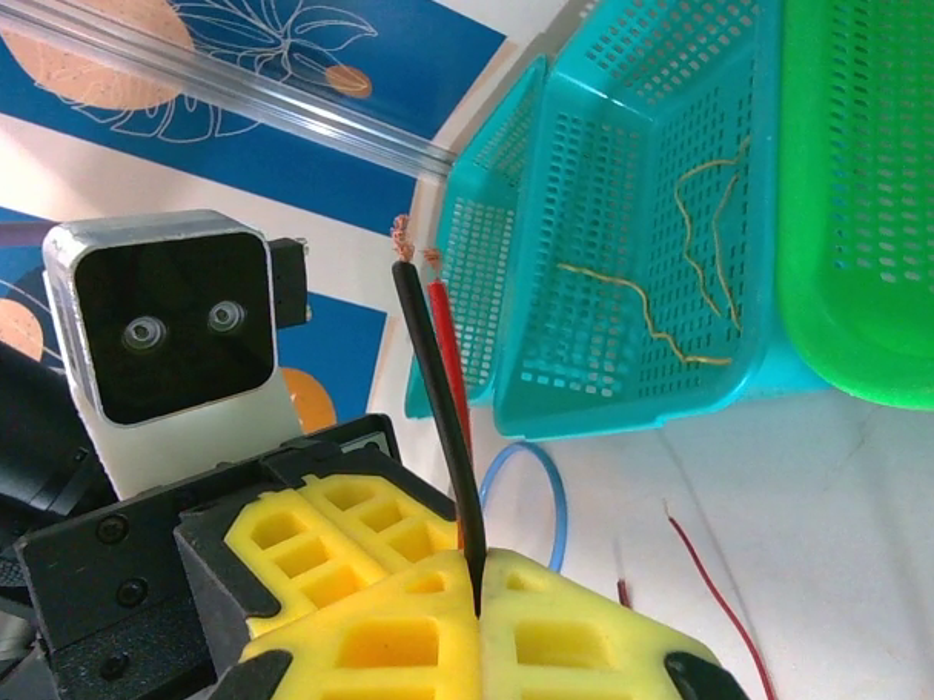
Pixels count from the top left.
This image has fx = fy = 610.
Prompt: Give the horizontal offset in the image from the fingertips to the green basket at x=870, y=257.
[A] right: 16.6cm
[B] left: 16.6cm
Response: A

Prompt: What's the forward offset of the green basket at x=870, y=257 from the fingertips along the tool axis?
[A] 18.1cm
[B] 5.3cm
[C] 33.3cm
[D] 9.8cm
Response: A

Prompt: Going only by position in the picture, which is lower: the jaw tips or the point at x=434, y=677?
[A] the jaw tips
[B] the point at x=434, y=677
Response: B

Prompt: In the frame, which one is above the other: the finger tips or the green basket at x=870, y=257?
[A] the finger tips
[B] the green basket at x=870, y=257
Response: B

